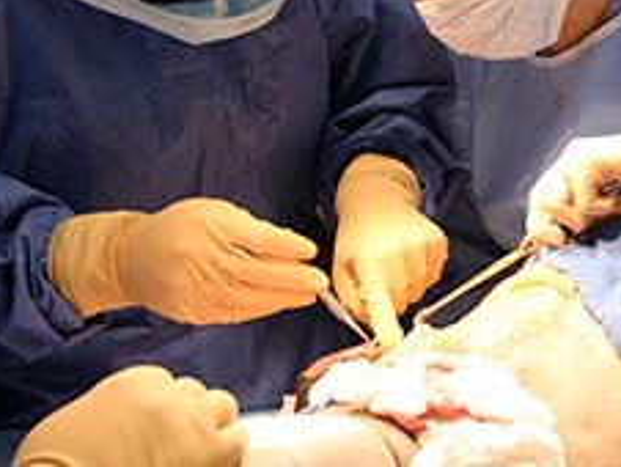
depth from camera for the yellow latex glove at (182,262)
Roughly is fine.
Approx. 164cm.

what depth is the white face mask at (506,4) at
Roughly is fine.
Approx. 182cm.

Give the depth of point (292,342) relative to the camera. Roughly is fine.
Approx. 189cm.

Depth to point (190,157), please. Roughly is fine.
Approx. 181cm.

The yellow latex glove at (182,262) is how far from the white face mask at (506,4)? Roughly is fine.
Approx. 40cm.

